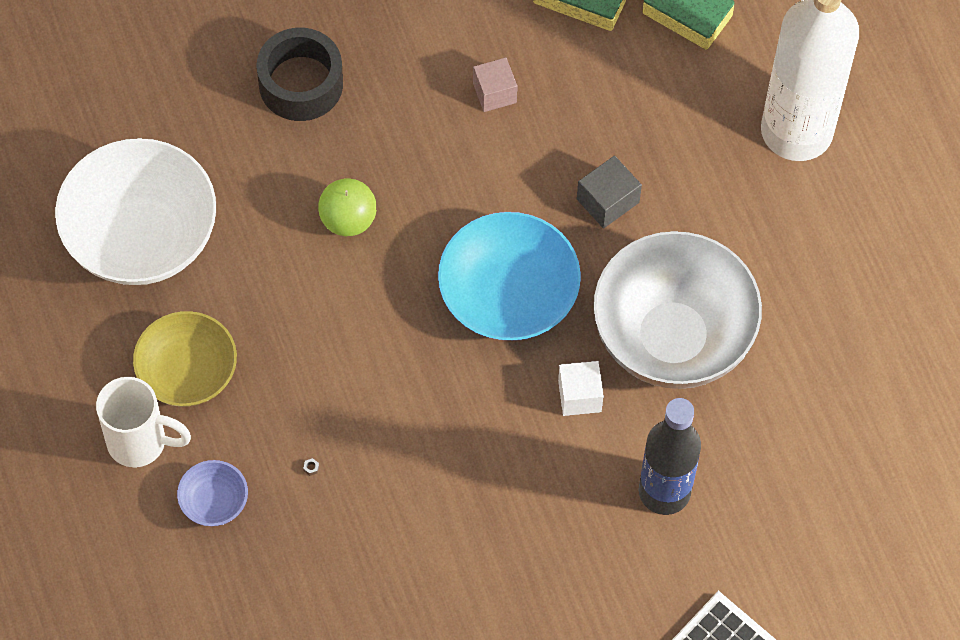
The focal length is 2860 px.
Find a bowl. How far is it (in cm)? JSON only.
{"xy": [136, 211], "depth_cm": 339.3}
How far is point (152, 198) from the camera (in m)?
3.398
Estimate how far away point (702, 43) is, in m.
3.489
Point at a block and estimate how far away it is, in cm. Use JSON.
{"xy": [609, 191], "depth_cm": 336.1}
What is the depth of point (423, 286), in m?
3.360
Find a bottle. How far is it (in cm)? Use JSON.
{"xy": [809, 78], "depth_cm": 325.7}
